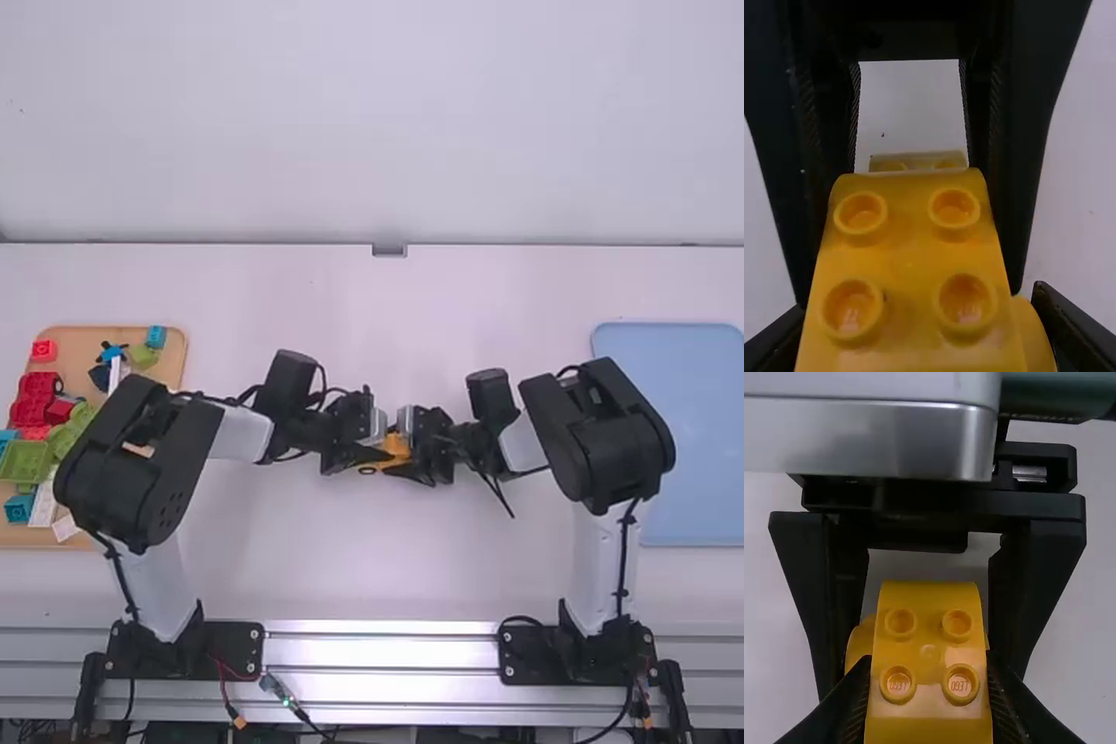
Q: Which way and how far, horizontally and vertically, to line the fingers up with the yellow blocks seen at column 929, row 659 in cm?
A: right by 0.0 / up by 1.0
